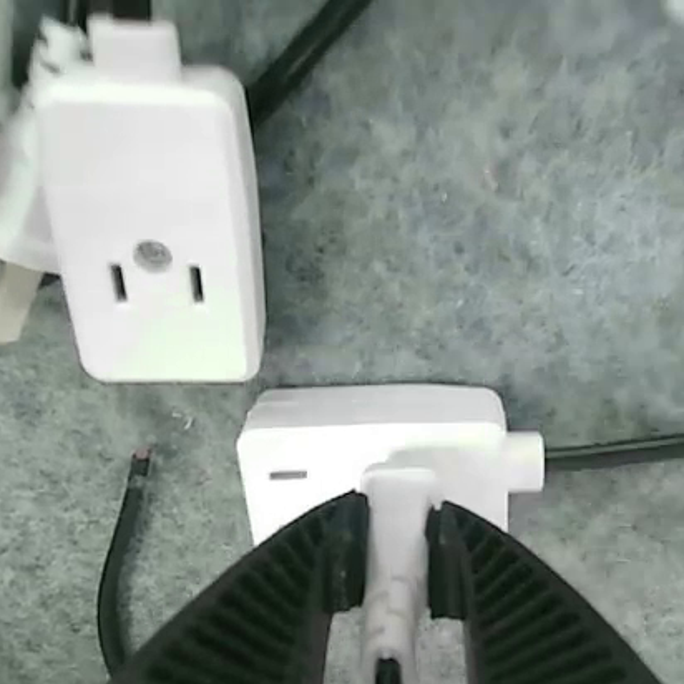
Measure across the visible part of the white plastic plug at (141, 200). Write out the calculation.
Real size: about 3.1 cm
Edges: (48, 209), (256, 191)
Apparent size = sqrt((256 - 48)^2 + (209 - 191)^2) = 209 px
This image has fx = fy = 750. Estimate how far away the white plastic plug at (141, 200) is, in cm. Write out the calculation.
Depth = focal length * real size / apparent size = 750 * 3.1 / 209 = 11.1 cm
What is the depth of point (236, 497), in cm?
16.0
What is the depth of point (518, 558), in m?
0.11
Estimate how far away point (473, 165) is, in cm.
13.4
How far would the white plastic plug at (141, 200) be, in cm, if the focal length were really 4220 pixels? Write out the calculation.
Depth = focal length * real size / apparent size = 4220 * 3.1 / 209 = 62.6 cm
